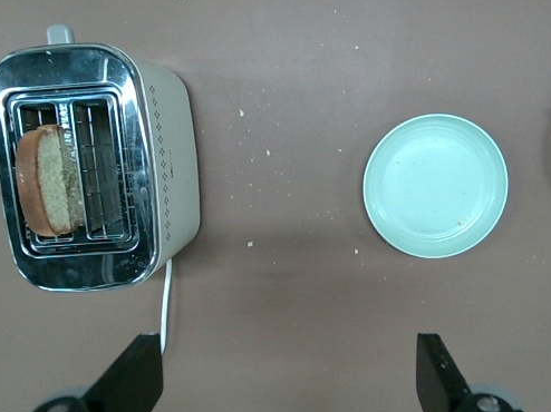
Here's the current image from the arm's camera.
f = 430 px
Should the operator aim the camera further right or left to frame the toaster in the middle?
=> Left
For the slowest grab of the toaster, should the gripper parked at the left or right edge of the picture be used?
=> Right
